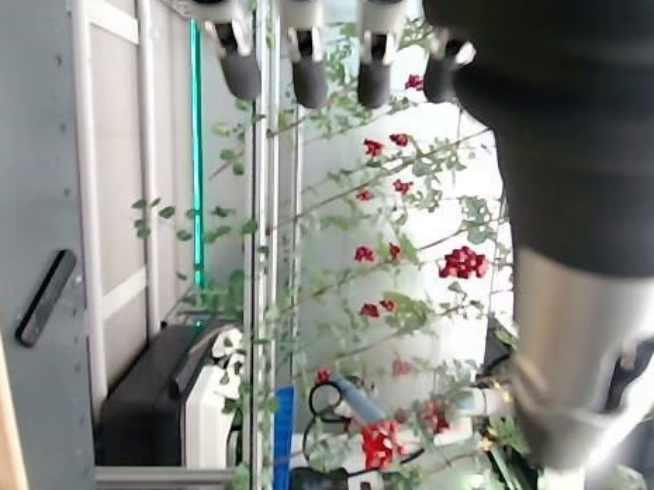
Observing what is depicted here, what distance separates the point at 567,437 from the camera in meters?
0.10

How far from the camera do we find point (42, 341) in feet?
1.86

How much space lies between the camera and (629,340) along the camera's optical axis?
76 millimetres

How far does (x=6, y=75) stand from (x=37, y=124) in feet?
0.22

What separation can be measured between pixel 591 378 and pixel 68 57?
0.75 m

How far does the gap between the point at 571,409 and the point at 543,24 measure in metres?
0.08

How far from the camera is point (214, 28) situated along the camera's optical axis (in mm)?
139

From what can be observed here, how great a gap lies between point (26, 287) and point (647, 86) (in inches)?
26.06

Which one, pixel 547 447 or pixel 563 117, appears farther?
pixel 547 447

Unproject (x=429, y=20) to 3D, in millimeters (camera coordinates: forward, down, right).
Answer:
(76, -39, 18)

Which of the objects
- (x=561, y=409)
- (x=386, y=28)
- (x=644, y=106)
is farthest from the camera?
(x=386, y=28)

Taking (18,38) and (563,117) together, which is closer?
(563,117)

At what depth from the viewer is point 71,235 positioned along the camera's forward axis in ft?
2.16

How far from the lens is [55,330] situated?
590 mm

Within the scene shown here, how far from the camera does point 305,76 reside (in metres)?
0.17

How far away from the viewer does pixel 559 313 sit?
8.0 centimetres

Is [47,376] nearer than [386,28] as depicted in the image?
No

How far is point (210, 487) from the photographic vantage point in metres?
1.20

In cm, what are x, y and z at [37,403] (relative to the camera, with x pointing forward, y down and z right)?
(55.8, 18.9, -34.4)

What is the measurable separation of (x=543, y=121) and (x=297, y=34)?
4.50 inches

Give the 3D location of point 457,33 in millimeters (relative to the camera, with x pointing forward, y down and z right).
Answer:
(70, -34, 21)

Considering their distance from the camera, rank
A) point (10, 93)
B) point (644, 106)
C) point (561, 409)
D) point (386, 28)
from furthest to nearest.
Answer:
point (10, 93)
point (386, 28)
point (561, 409)
point (644, 106)
